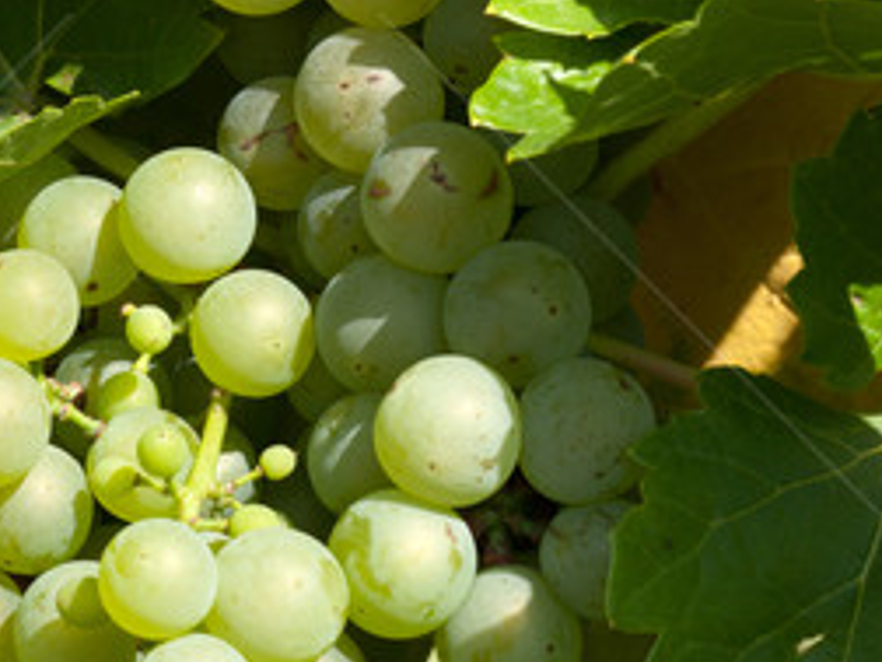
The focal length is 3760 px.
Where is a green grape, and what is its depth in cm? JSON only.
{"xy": [449, 432], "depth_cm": 35.9}
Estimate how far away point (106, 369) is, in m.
0.38
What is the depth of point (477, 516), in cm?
37.2
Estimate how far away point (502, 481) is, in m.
0.36
